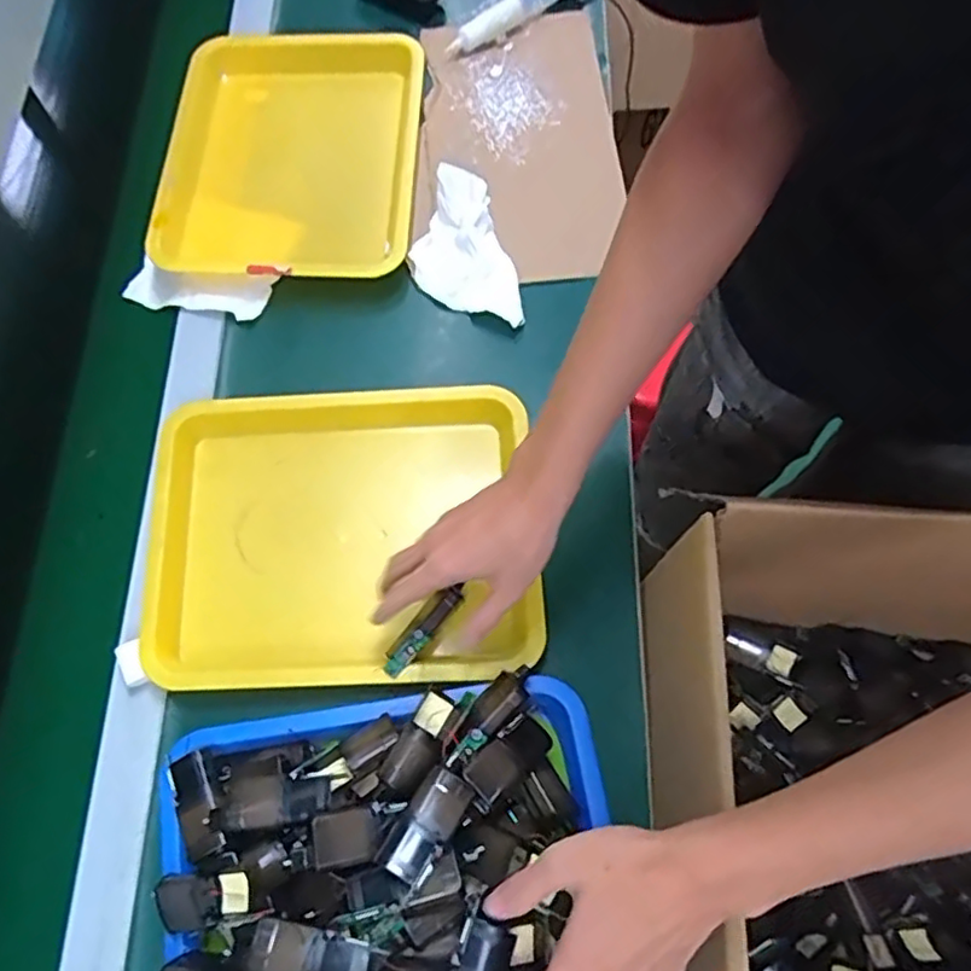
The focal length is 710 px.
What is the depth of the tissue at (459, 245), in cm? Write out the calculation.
Opposite edges: (463, 168), (463, 313)
Physical span ≈ 14.1 cm
Apparent span = 313 − 168 = 145 px
Depth = focal length × physical span ÷ apparent span = 710 × 14.1 ÷ 145 = 69.0 cm
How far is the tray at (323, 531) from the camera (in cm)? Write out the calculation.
Opposite edges: (142, 587), (542, 587)
Physical span ≈ 34.4 cm
Apparent span = 542 − 142 = 400 px
Depth = focal length × physical span ÷ apparent span = 710 × 34.4 ÷ 400 = 61.1 cm
